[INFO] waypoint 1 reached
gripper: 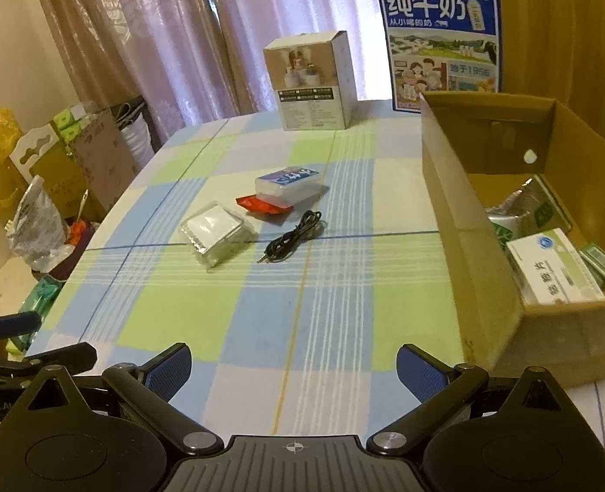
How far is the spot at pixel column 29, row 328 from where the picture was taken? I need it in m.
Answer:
0.190m
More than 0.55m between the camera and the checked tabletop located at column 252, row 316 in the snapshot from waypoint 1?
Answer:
nope
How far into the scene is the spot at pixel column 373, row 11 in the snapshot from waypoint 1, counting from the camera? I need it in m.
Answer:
1.106m
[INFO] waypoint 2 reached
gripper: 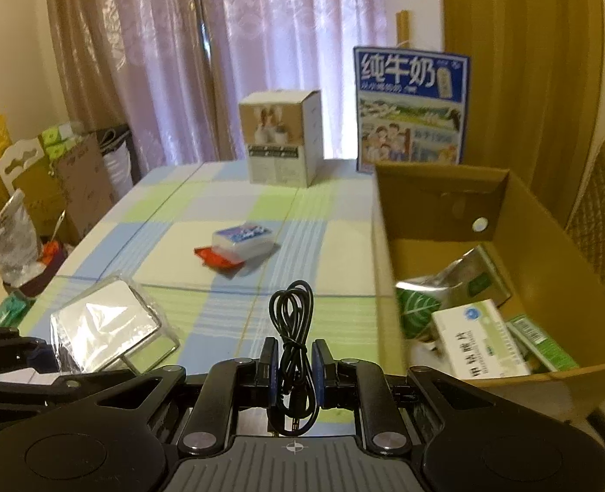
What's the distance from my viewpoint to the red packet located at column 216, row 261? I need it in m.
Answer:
0.443m
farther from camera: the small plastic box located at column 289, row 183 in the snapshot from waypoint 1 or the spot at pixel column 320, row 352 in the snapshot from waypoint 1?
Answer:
the small plastic box located at column 289, row 183 in the snapshot from waypoint 1
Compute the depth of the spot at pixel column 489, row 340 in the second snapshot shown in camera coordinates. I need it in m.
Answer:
0.261m
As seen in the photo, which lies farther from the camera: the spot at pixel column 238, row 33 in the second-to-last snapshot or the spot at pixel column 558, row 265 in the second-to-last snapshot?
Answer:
the spot at pixel column 238, row 33 in the second-to-last snapshot
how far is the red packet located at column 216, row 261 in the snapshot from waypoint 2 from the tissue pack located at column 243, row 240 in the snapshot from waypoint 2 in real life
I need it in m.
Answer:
0.050m
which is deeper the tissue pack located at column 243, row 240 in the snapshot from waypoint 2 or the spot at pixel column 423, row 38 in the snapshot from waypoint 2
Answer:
the spot at pixel column 423, row 38 in the snapshot from waypoint 2
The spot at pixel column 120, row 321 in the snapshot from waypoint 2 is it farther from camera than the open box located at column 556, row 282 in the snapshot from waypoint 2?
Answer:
nope
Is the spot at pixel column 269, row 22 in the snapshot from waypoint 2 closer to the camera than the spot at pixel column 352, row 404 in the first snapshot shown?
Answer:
nope
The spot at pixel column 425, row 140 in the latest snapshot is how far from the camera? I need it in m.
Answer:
0.577m
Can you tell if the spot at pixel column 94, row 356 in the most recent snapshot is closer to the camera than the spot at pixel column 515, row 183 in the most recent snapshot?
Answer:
yep
